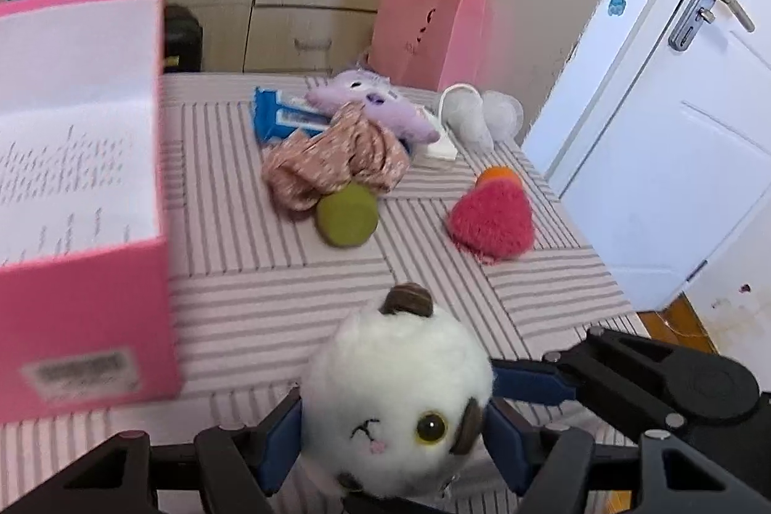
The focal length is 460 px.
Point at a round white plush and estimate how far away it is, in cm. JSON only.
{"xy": [398, 405], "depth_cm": 13.2}
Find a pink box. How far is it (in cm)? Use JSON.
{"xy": [34, 312], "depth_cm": 11.8}
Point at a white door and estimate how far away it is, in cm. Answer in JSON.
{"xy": [712, 121], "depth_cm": 73.4}
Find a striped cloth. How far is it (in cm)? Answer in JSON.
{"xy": [275, 294], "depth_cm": 26.3}
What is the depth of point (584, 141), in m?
0.724
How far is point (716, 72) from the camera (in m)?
0.628
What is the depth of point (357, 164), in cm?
27.2
